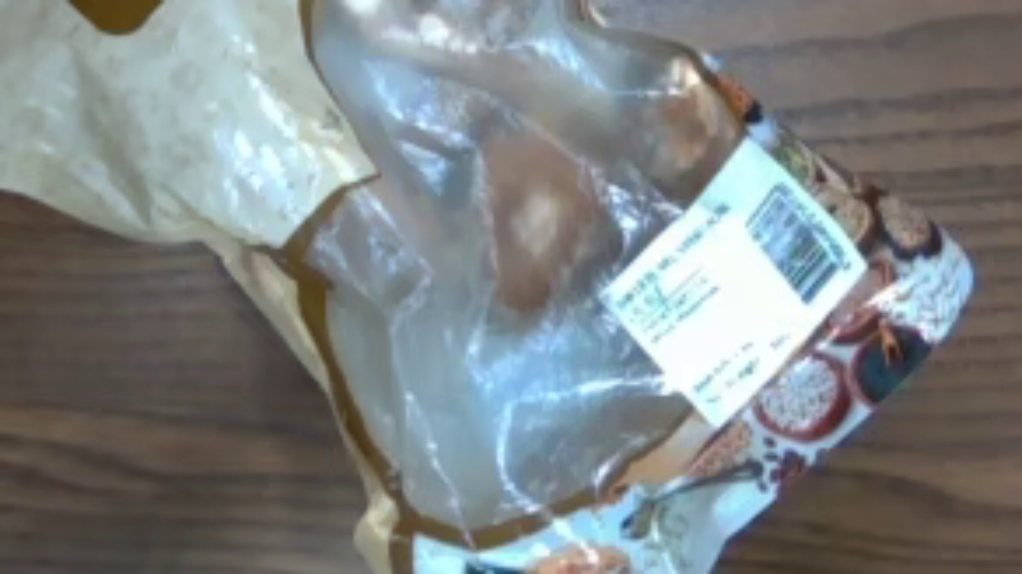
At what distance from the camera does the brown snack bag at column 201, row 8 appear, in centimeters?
Somewhere near 19.9 cm.
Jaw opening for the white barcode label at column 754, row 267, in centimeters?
Best guess: 4.7 cm.
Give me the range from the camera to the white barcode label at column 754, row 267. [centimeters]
I'd estimate 23.2 cm.
